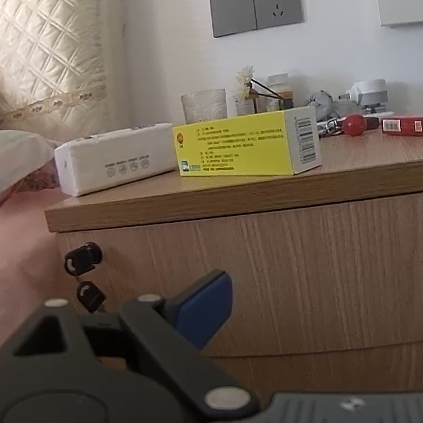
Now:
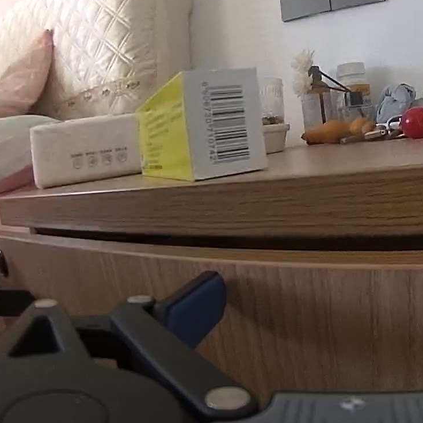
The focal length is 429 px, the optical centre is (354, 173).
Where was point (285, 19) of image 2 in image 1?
[216, 35]
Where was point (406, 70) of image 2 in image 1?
[318, 78]
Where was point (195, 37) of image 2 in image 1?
[130, 49]
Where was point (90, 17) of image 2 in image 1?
[33, 31]
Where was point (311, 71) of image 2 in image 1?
[249, 82]
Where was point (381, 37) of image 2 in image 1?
[299, 52]
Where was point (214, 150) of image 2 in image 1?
[301, 156]
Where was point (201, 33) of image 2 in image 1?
[135, 45]
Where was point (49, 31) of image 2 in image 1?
out of view
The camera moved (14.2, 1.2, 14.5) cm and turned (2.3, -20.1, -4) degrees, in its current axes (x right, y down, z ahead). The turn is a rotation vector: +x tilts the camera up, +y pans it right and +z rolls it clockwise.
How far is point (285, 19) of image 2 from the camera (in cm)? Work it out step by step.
Match in image 1: (216, 35)
Lens distortion: too large to triangulate
Depth ≈ 64.9 cm
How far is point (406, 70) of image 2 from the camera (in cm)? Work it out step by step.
Match in image 1: (318, 78)
Lens distortion: small
Corrected for the turn = (318, 78) rotated by (-2.3, 20.1, 4) degrees = (477, 96)
Disparity in x = 477 - 406 = 71 px
Pixels from centre = 477 - 354 = 123 px
Depth = (focal length * move right - pixels from centre * move ahead) / disparity = (429 * 14.2 - 123 * 14.5) / 71 = (6091.8 - 1783.5) / 71 = 4308.3 / 71 = 60.7 cm
